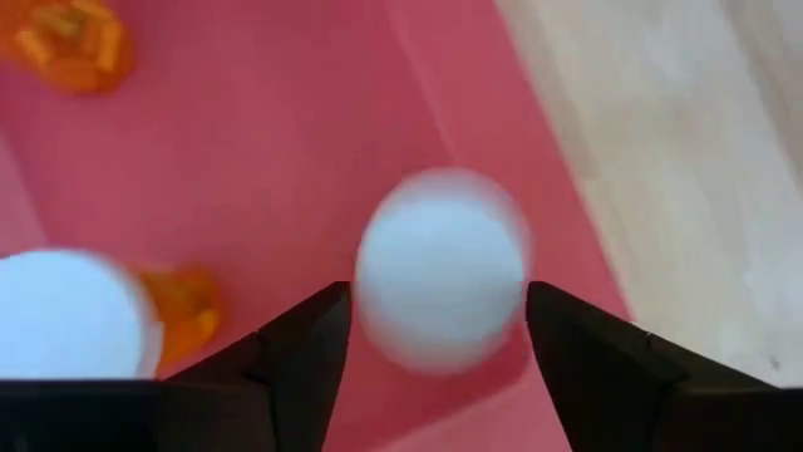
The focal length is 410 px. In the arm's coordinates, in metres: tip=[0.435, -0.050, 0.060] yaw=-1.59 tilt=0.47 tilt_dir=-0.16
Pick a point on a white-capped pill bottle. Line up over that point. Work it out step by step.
White-capped pill bottle: at (438, 271)
Going straight down, the gripper lands at: (442, 301)
Error right in the image ≈ -0.002 m
Error up in the image ≈ 0.008 m
Image right, in the arm's axes = (cos(yaw), sin(yaw)) = (cos(-1.59), sin(-1.59)) = (-0.019, -1.000)
Image up, in the arm's axes = (-sin(yaw), cos(yaw)) = (1.000, -0.019)
Move = error right × image right + error up × image up = -0.002 × (-0.019, -1.000) + 0.008 × (1.000, -0.019) = (0.008, 0.002) m
Target = tip + move = (0.435, -0.050) + (0.008, 0.002) = (0.443, -0.048) m
Length of the move = √(0.008² + 0.002²) = 0.008 m
Lined up before moving (within 0.02 m)? 0.008 < 0.02, so yes
